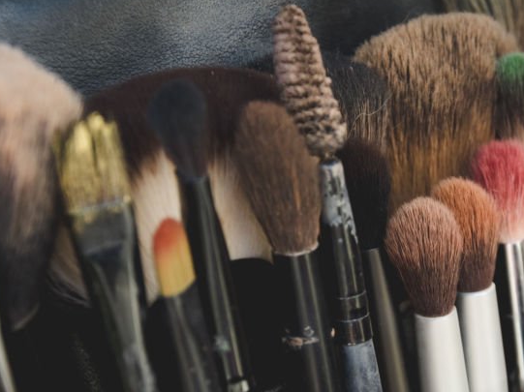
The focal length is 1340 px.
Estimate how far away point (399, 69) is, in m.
0.30
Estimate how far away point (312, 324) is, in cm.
27.5
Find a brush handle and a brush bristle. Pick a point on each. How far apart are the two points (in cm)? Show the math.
Brush handle: pixel (392, 365), depth ≈ 29.6 cm
Brush bristle: pixel (436, 95), depth ≈ 30.1 cm
Offset across the image ≈ 6.1 cm
Depth offset = 30.1 − 29.6 = 0.5 cm
Total distance = √(offset across the image² + depth offset²) = √(6.1² + 0.5²) = 6.1 cm
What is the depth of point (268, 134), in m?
0.26
